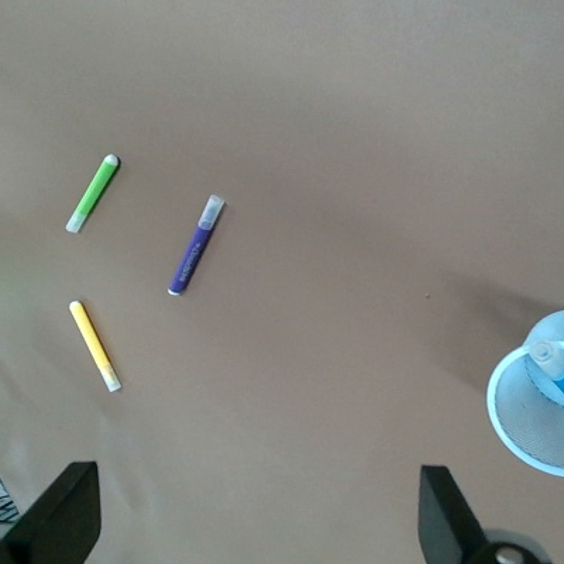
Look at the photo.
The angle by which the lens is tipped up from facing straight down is 38 degrees.
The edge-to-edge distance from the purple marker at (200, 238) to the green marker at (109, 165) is 135 mm.
